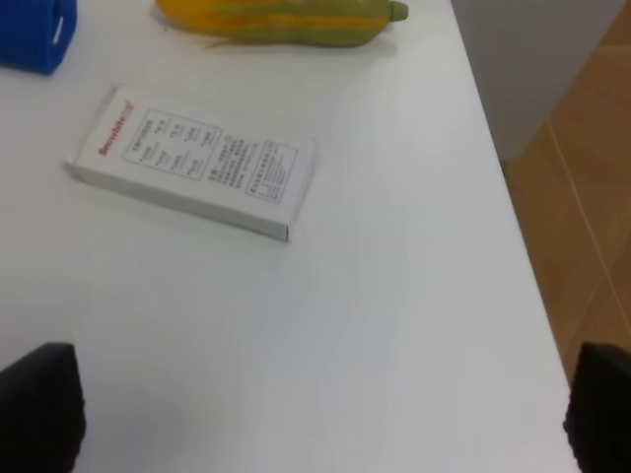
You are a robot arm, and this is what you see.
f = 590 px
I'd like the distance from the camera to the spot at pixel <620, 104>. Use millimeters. 1487
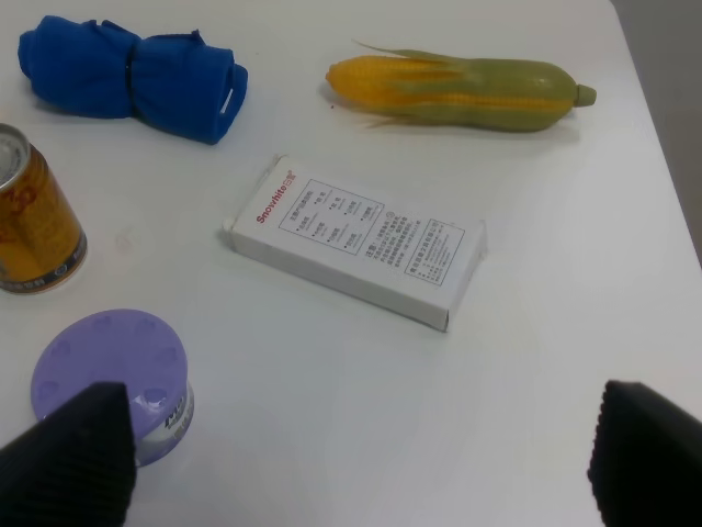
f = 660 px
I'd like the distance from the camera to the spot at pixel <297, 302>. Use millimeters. 430
